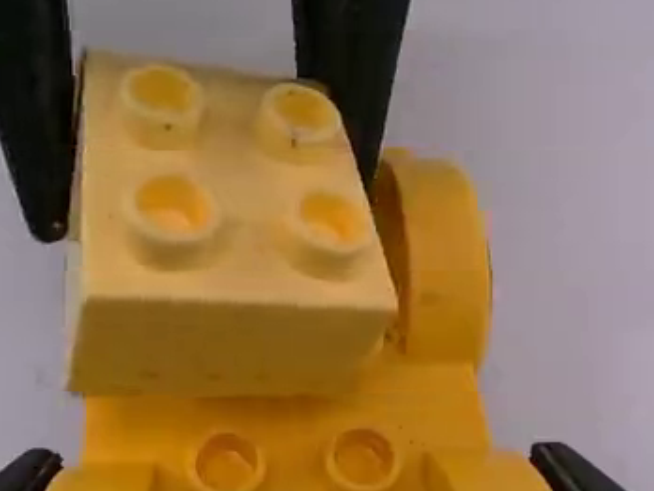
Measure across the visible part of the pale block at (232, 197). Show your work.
Real span ≈ 3.9 cm
Edges: (229, 396), (235, 73)
Span in the image = sqrt((235 - 229)^2 + (396 - 73)^2) = 323 px
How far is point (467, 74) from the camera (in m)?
0.169
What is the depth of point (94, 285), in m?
0.070
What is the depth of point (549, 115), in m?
0.162
